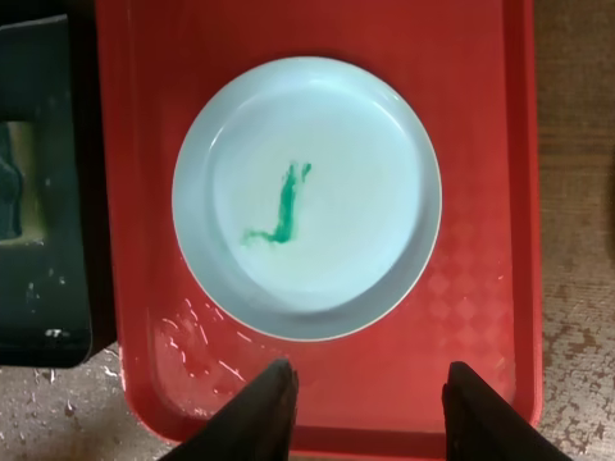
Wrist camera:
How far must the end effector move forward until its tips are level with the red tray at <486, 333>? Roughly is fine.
15 cm
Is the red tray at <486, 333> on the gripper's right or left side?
right
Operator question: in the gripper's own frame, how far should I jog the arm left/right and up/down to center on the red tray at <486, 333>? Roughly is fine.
8 cm right; 11 cm down
